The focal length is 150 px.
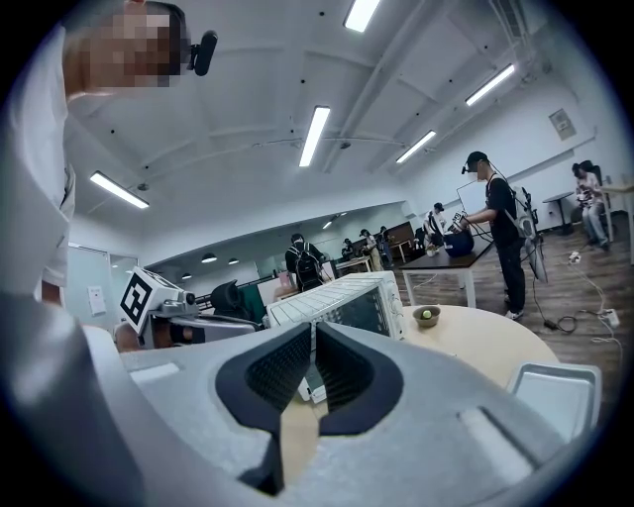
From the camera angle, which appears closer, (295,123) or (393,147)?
(295,123)

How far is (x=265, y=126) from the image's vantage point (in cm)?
222.4

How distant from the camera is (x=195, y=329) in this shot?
0.459 ft

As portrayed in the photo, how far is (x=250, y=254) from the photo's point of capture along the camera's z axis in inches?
170.19

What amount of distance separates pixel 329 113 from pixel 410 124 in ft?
8.839

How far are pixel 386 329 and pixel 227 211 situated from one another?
366.5cm

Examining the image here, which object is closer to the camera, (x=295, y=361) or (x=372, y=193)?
(x=295, y=361)

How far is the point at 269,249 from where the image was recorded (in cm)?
448.2

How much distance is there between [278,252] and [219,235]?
6.199 ft

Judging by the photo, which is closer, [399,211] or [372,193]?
[372,193]

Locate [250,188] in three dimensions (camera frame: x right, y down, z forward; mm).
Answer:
(-1534, -1496, 3262)

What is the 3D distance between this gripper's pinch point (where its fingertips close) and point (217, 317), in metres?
0.184

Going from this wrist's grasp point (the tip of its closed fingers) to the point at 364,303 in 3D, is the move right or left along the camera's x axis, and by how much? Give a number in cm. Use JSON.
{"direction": "right", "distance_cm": 20.0}

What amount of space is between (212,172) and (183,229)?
4.696ft

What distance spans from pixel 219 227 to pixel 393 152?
512.3cm

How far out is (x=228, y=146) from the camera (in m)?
2.317

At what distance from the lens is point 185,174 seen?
2.394m

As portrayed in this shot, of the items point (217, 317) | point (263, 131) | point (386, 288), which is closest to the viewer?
point (217, 317)

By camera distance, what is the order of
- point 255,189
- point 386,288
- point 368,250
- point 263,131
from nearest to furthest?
point 386,288
point 263,131
point 255,189
point 368,250

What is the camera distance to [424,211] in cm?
431.8

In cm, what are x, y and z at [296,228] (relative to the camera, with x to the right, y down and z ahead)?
(-57.2, -74.0, 474.7)

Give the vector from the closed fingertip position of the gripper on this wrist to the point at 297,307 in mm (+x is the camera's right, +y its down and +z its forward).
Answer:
(-40, 106, 299)

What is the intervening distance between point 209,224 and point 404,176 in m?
6.179

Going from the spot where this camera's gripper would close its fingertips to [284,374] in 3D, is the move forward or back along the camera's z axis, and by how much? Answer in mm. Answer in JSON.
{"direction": "back", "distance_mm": 32}

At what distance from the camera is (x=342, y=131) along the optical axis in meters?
2.722

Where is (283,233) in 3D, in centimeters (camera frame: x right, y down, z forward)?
(-96.3, -56.7, 461.9)

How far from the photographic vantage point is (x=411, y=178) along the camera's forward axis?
14.249 feet
